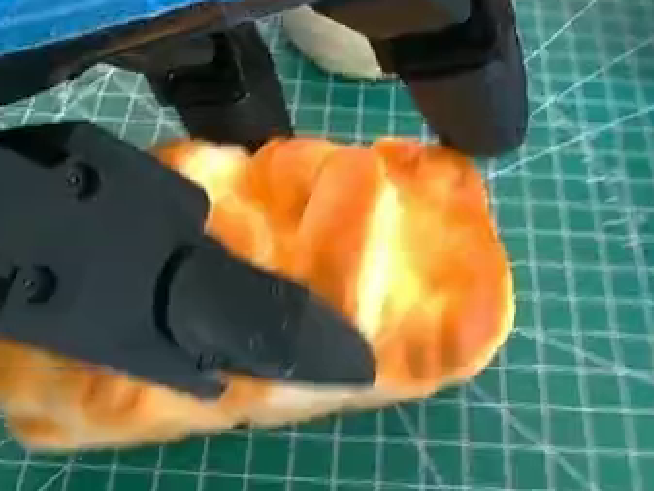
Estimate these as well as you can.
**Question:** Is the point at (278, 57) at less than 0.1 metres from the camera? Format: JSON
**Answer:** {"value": false}

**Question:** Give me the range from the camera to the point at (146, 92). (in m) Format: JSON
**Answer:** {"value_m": 0.226}

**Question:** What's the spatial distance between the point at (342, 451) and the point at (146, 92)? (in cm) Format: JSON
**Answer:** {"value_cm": 12.0}

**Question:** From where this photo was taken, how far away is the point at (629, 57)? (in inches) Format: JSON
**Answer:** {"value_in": 9.2}

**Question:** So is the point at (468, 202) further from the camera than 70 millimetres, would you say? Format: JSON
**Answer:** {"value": true}

